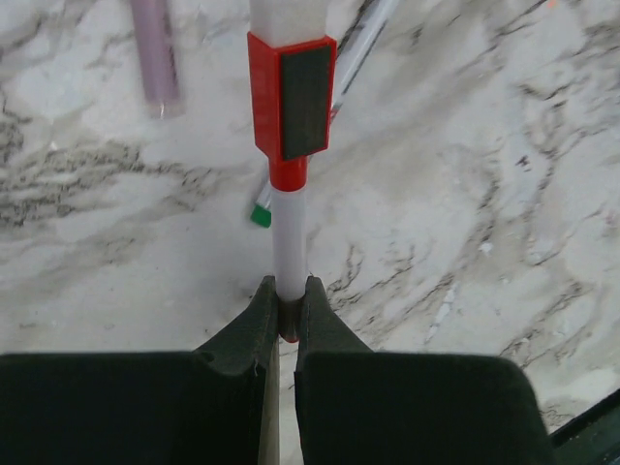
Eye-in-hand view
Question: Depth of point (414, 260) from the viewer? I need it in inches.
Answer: 7.4 inches

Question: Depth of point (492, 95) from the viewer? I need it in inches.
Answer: 6.7 inches

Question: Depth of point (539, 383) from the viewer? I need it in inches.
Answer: 9.8 inches

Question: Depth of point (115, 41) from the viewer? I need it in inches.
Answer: 4.9 inches

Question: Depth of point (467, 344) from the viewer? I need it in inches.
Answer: 8.6 inches

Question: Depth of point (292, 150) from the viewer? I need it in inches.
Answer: 3.1 inches

